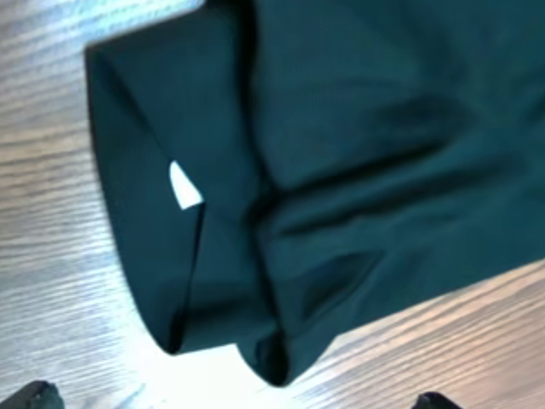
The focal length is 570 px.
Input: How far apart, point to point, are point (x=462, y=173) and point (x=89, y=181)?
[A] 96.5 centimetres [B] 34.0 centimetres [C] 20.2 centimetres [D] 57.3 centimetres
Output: C
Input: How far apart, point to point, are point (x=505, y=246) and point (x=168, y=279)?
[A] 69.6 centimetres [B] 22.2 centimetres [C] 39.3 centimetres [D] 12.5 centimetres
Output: B
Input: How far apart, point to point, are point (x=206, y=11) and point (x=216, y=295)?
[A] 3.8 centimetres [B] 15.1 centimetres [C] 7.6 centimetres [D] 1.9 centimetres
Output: B
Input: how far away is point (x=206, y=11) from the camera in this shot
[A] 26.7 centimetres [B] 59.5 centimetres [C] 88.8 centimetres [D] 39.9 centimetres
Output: A
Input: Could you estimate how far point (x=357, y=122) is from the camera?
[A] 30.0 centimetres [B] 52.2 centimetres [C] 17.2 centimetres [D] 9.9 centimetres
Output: A
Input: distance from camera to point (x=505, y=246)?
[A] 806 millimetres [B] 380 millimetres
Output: B
